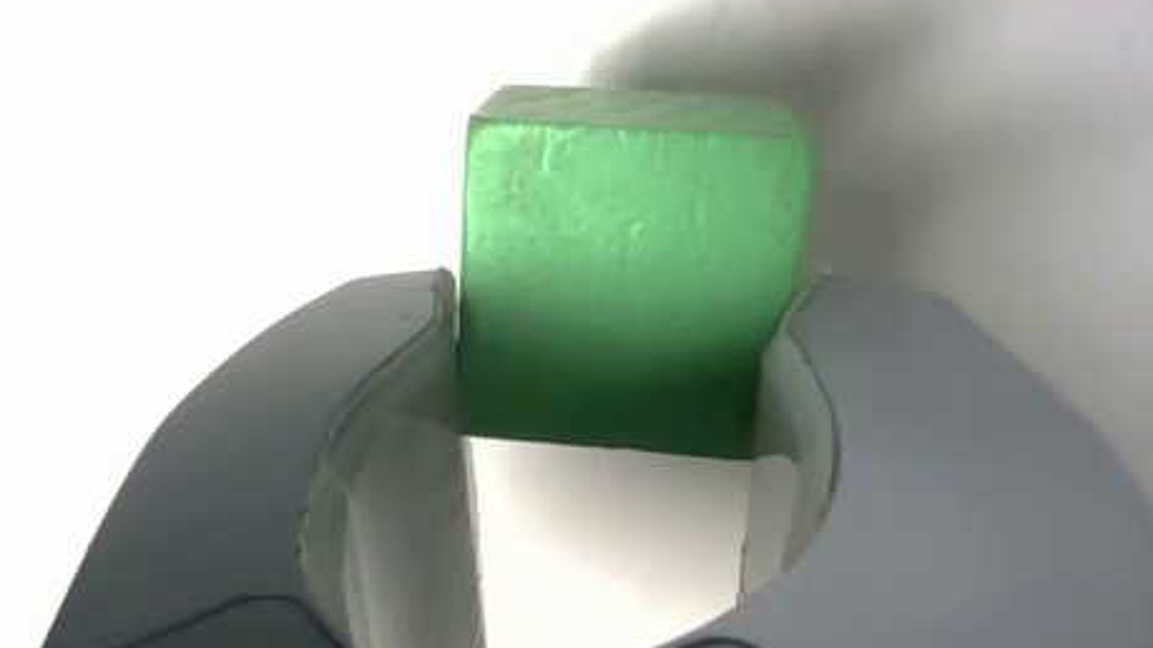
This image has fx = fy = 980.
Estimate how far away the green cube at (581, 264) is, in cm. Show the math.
Physical size ≈ 3.6 cm
Edges: (463, 255), (796, 283)
Size in pixels = sqrt((796 - 463)^2 + (283 - 255)^2) = 334 px
Distance from the camera = focal length * physical size / size in pixels = 980 * 3.6 / 334 = 10.6 cm
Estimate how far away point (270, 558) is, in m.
0.079
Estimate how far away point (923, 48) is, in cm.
16.9
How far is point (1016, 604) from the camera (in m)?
0.065
